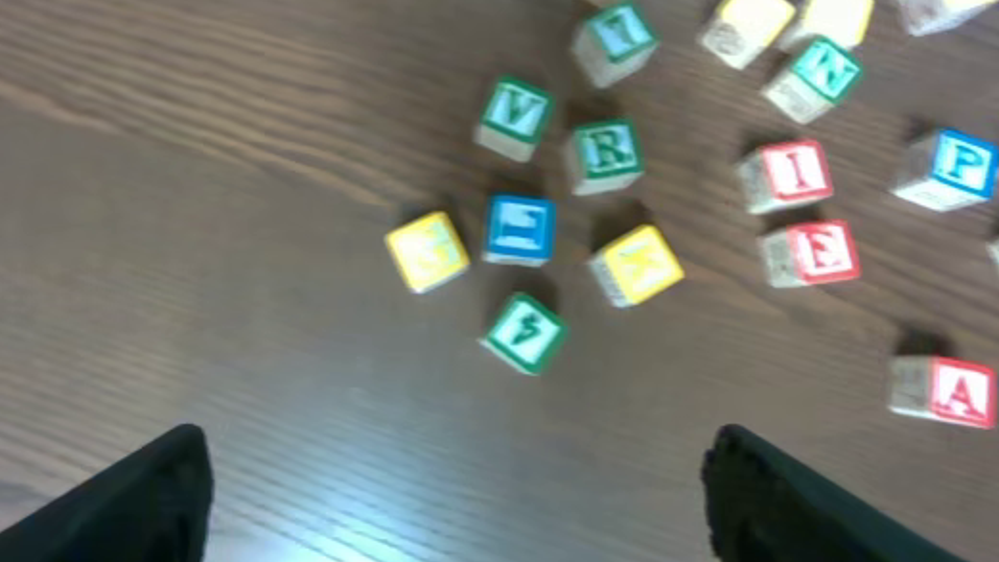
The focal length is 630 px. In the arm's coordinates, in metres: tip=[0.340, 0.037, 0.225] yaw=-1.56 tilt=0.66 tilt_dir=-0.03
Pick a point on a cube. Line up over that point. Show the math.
Cube: pixel (950, 171)
Spot straight below the gripper: (434, 397)
Gap right in the image ≈ 0.263 m
Gap up in the image ≈ 0.117 m
Image right, in the arm's axes = (cos(yaw), sin(yaw)) = (cos(-1.56), sin(-1.56)) = (0.011, -1.000)
Image up, in the arm's axes = (-sin(yaw), cos(yaw)) = (1.000, 0.011)
Move = gap right · image right + gap up · image up = 0.263 · (0.011, -1.000) + 0.117 · (1.000, 0.011) = (0.120, -0.262) m
New position = tip + move = (0.340, 0.037) + (0.120, -0.262) = (0.460, -0.225) m
Length of the move = √(0.120² + (-0.262)²) = 0.288 m
Lined up already (within 0.02 m)? 0.288 ≥ 0.02, so no
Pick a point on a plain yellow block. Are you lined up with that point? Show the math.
Plain yellow block: pixel (424, 242)
Spot straight below the gripper: (434, 397)
Gap right in the image ≈ -0.007 m
Gap up in the image ≈ 0.075 m
Image right, in the arm's axes = (cos(yaw), sin(yaw)) = (cos(-1.56), sin(-1.56)) = (0.011, -1.000)
Image up, in the arm's axes = (-sin(yaw), cos(yaw)) = (1.000, 0.011)
Move = gap right · image right + gap up · image up = -0.007 · (0.011, -1.000) + 0.075 · (1.000, 0.011) = (0.075, 0.008) m
New position = tip + move = (0.340, 0.037) + (0.075, 0.008) = (0.415, 0.045) m
Length of the move = √(0.075² + 0.008²) = 0.075 m
Lined up (within 0.02 m)? 0.075 ≥ 0.02, so no
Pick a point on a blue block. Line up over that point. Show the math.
Blue block: pixel (522, 215)
Spot straight below the gripper: (434, 397)
Gap right in the image ≈ 0.042 m
Gap up in the image ≈ 0.090 m
Image right, in the arm's axes = (cos(yaw), sin(yaw)) = (cos(-1.56), sin(-1.56)) = (0.011, -1.000)
Image up, in the arm's axes = (-sin(yaw), cos(yaw)) = (1.000, 0.011)
Move = gap right · image right + gap up · image up = 0.042 · (0.011, -1.000) + 0.090 · (1.000, 0.011) = (0.090, -0.041) m
New position = tip + move = (0.340, 0.037) + (0.090, -0.041) = (0.430, -0.004) m
Length of the move = √(0.090² + (-0.041)²) = 0.099 m
Lined up already (within 0.02 m)? 0.099 ≥ 0.02, so no
